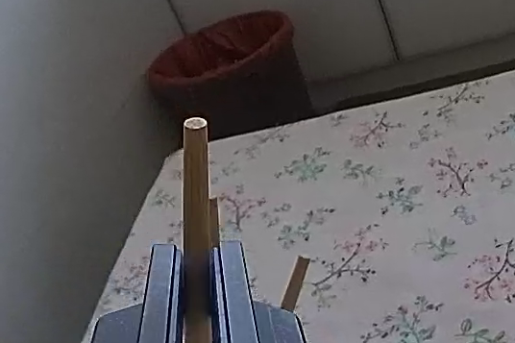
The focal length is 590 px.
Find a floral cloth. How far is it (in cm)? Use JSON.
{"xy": [492, 233], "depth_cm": 38.9}
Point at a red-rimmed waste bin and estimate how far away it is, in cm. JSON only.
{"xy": [235, 73], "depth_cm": 89.6}
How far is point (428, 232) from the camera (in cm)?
42.0
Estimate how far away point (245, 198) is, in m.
0.555
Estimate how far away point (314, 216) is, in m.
0.493
